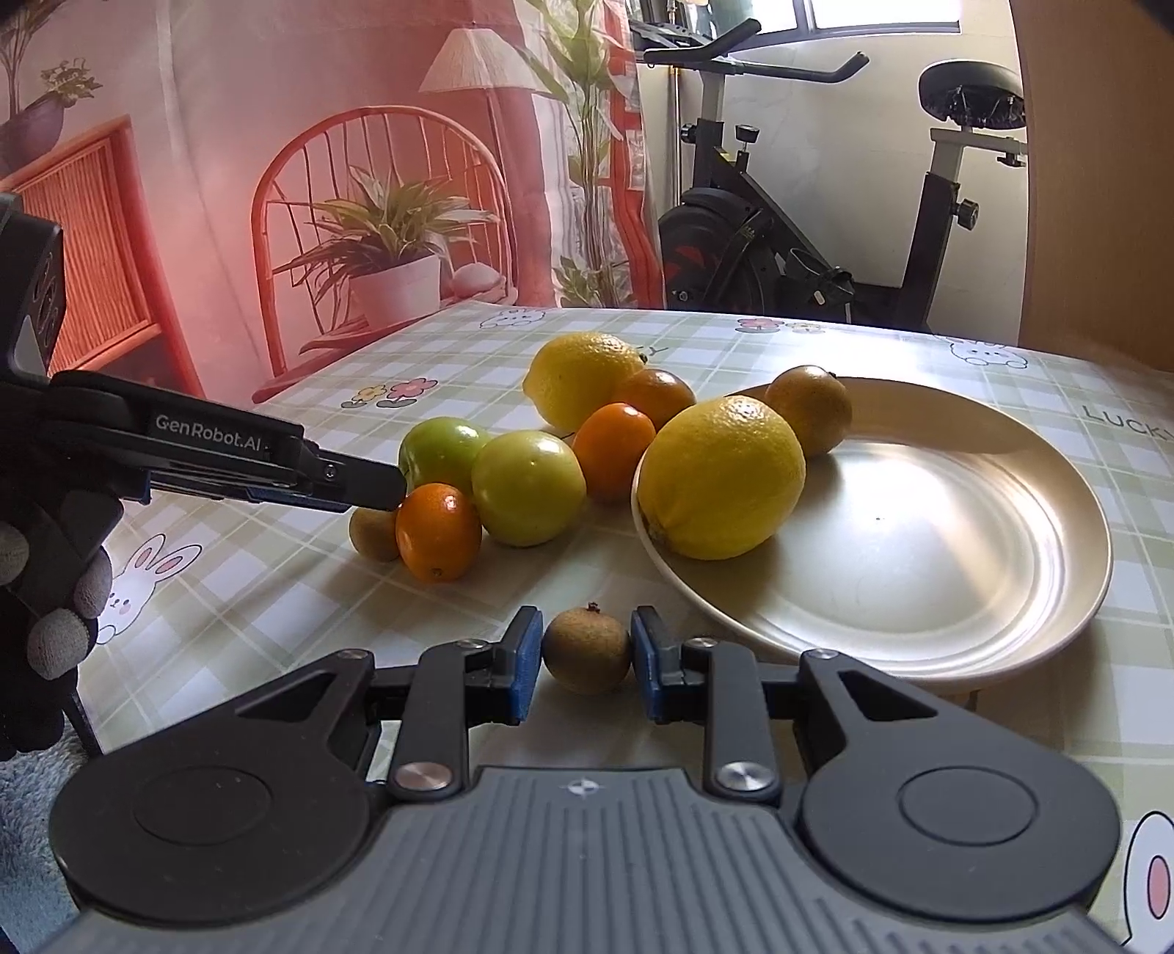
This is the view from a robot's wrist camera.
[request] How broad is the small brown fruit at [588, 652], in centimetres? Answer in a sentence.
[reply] The physical width of the small brown fruit at [588, 652] comes out to 2.4 cm.
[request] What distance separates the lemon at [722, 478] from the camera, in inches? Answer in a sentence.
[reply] Relative to the camera, the lemon at [722, 478] sits at a depth of 6.5 in.
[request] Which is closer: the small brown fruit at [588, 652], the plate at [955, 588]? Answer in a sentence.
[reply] Between the small brown fruit at [588, 652] and the plate at [955, 588], the lens is nearest to the small brown fruit.
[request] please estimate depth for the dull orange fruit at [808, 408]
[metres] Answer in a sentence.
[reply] The camera sees the dull orange fruit at [808, 408] at a depth of 0.218 m.
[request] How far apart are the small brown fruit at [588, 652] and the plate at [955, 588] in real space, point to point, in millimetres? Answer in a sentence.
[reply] As the crow flies, the small brown fruit at [588, 652] to the plate at [955, 588] is 129 mm.
